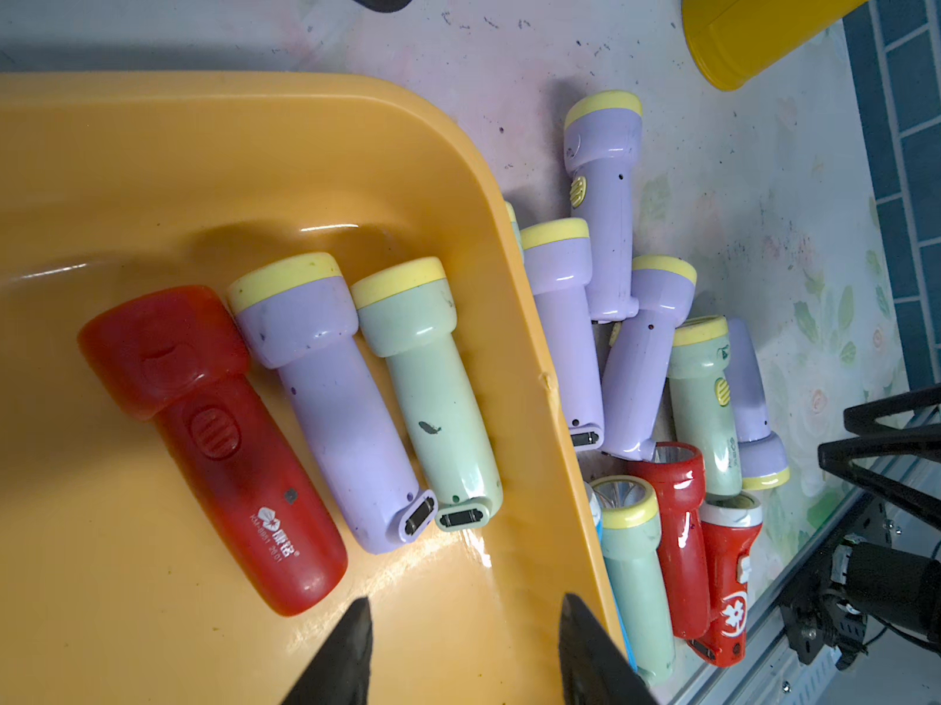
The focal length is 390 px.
Which way and how far, on each of its three axes, should the hand travel to reach the lilac flashlight at (x=292, y=302)?
6.6 centimeters to the left / 4.4 centimeters up / 8.3 centimeters forward
For the gripper to line up with the red flashlight at (x=162, y=346), what vertical move in the tool frame is needed?
3.7 centimeters up
How much approach distance remains between the fingertips and the red flashlight at (x=162, y=346)?
6.1 centimeters
The red flashlight at (x=162, y=346), left of the hand or right of it?
Left
